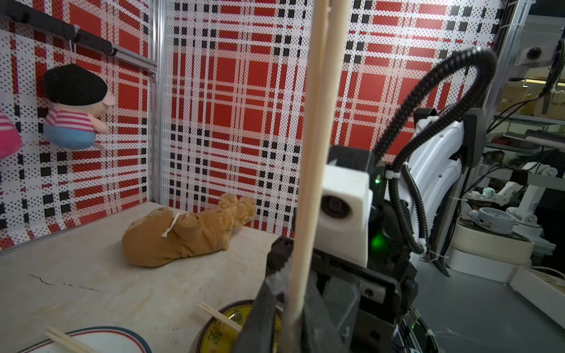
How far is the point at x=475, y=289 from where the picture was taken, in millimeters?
538 millimeters
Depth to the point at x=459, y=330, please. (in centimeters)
40.2 centimeters
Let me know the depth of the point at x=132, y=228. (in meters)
0.421 meters
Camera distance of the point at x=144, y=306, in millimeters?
347 millimeters
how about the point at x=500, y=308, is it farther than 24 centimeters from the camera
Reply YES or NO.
YES
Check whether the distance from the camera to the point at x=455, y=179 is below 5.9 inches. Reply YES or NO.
NO
